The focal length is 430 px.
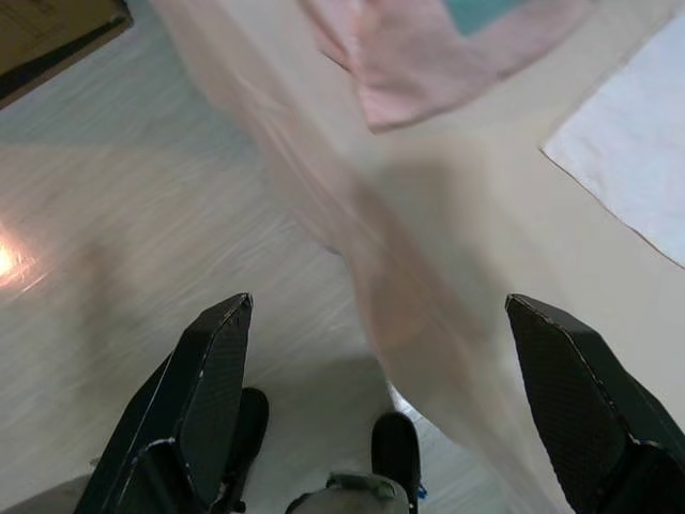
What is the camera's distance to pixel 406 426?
24.87 inches

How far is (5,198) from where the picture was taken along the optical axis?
78.8 cm

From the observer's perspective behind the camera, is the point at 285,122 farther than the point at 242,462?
No

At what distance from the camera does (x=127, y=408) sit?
7.1 centimetres

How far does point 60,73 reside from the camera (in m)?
0.831

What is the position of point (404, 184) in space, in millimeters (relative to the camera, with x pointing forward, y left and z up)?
(207, -29, 31)

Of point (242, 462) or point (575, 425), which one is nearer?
point (575, 425)

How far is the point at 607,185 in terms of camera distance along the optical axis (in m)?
0.190

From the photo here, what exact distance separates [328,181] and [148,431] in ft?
0.598

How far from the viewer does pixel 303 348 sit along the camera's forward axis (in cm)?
67.4

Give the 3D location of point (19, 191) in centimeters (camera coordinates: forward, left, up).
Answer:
(78.9, 59.5, 10.8)

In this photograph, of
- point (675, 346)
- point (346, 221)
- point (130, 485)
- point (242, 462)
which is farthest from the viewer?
point (242, 462)

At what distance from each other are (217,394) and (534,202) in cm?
16.5

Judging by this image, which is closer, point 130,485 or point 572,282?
point 130,485

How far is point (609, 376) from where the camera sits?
0.075m

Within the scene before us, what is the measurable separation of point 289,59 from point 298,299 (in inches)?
19.41

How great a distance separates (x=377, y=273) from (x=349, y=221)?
34mm

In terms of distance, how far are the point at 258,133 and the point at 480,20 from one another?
0.176 metres

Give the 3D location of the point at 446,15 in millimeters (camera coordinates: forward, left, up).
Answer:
(163, -39, 89)

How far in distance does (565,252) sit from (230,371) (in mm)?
158

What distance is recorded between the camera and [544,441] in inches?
3.61

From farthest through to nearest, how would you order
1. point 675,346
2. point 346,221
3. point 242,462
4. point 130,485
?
point 242,462
point 346,221
point 675,346
point 130,485

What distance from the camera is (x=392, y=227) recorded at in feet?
0.699
